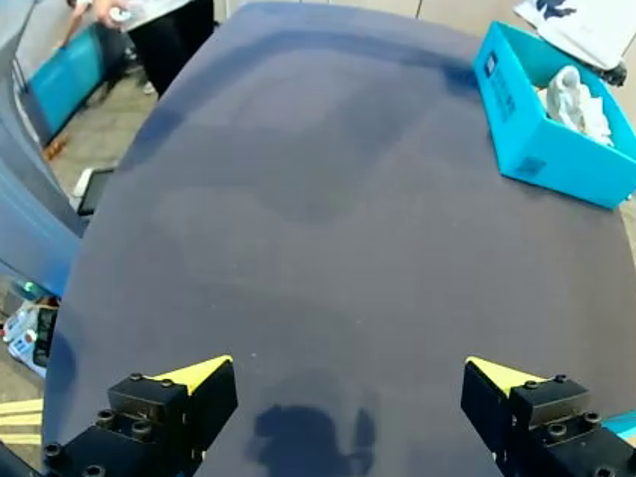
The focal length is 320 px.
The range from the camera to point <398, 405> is 31.1 cm.
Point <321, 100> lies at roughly 52.7 cm from the camera.
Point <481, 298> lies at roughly 36.8 cm from the camera.
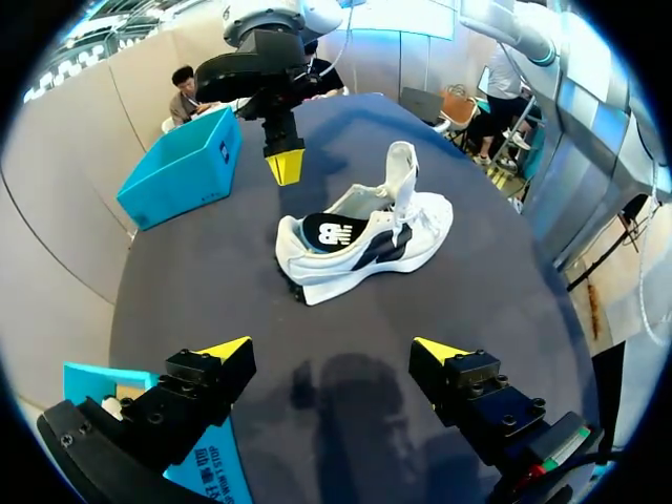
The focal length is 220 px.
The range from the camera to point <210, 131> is 60.7 cm.
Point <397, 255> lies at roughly 27.8 cm from the camera.
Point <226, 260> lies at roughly 36.4 cm from the camera.
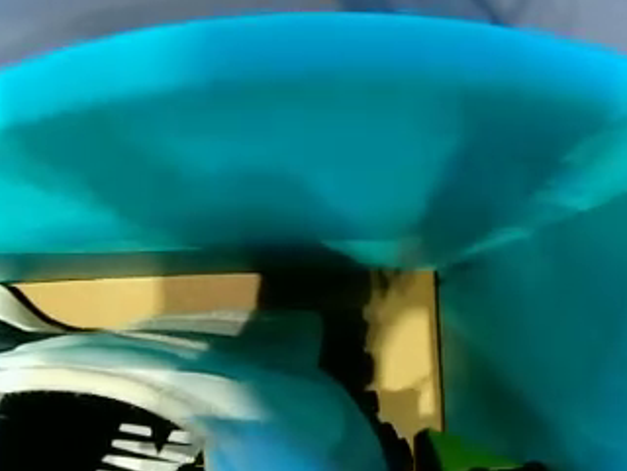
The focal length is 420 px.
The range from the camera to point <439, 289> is 16.0 cm.
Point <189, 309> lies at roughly 16.2 cm from the camera.
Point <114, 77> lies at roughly 3.9 cm from the camera.
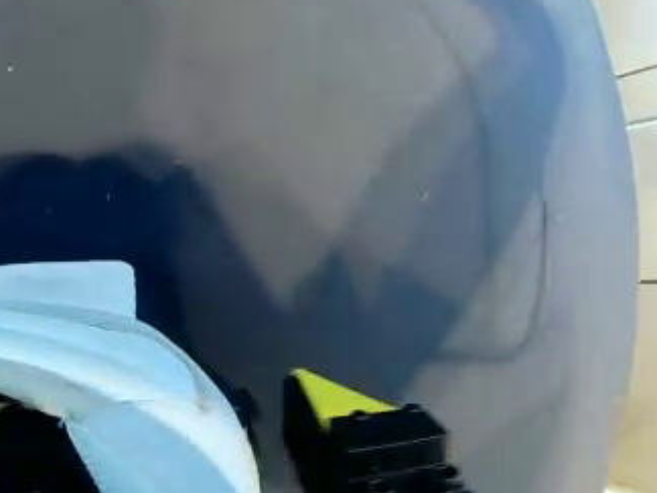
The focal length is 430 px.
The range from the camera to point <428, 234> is 22.2 cm.
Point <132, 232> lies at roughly 14.2 cm from the camera.
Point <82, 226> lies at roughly 13.2 cm from the camera.
